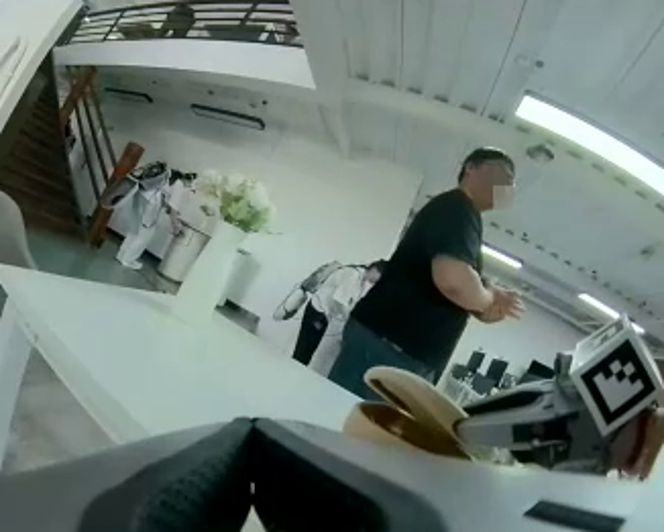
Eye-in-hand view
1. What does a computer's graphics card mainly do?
It processes and renders images so they can be shown on a display.
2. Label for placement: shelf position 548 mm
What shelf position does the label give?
The label gives a shelf position of 548 mm.
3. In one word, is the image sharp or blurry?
Blurry
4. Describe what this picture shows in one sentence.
A tilted indoor view shows a person in a dark T-shirt standing near a white table, with another person bending over behind and a robotic gripper holding a marker cube nearby.
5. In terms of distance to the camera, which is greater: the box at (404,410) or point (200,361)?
Point (200,361).
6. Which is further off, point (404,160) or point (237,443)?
Point (404,160).
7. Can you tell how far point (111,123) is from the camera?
408 cm.
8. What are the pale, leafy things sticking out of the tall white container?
White flowers with green leaves
